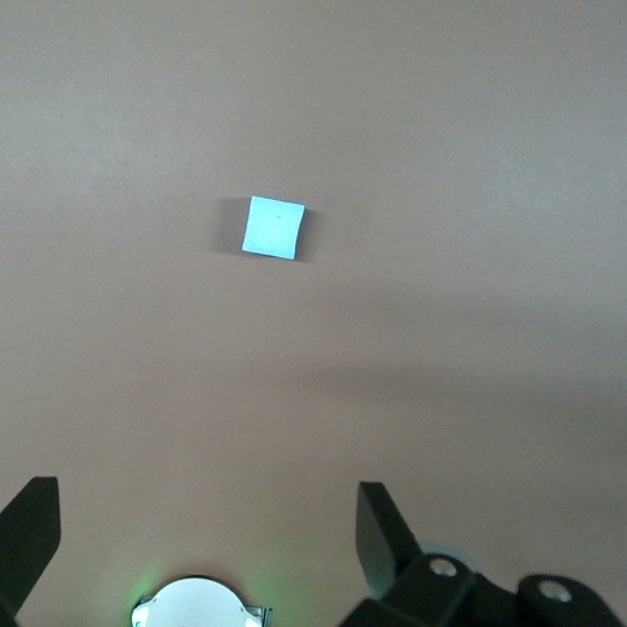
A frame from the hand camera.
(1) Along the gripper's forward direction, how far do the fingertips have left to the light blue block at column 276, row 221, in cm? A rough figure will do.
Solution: Roughly 41 centimetres ahead of the tips.
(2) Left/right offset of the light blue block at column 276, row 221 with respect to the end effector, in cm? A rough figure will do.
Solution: About 5 centimetres right.
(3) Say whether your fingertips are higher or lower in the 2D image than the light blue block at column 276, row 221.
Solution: The fingertips are lower in the 2D image.
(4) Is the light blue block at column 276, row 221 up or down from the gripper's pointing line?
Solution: It's up.
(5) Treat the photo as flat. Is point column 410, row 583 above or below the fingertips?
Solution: In the photo, point column 410, row 583 is below the fingertips.
